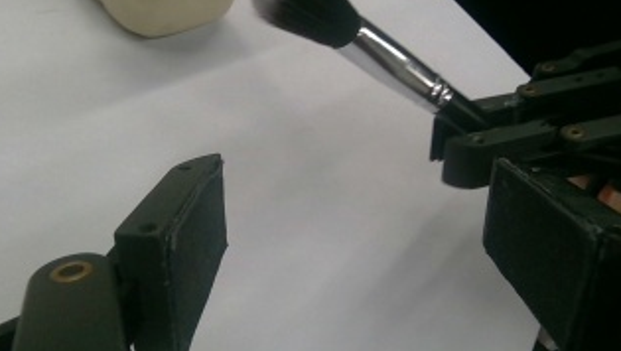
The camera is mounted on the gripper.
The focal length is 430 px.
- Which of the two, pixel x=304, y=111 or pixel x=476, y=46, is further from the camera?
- Pixel x=476, y=46.
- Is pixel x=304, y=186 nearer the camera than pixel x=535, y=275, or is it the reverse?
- Pixel x=535, y=275.
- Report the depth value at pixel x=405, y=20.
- 400 mm.
